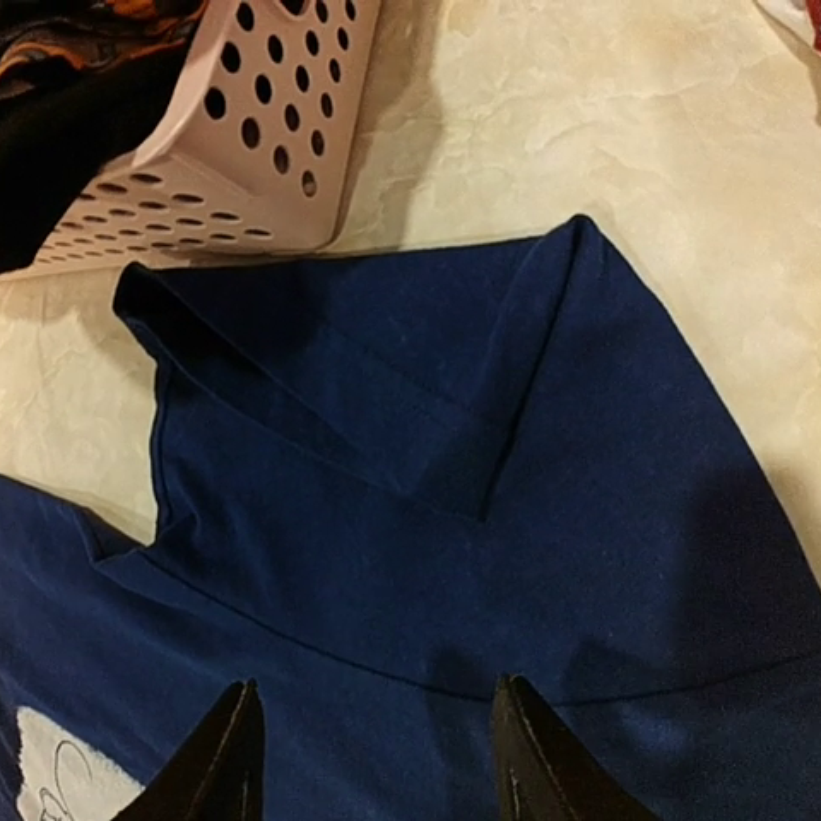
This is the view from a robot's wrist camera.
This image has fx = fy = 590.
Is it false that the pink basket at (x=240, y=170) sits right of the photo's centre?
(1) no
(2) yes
2

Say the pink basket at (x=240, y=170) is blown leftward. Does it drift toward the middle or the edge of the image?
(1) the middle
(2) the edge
2

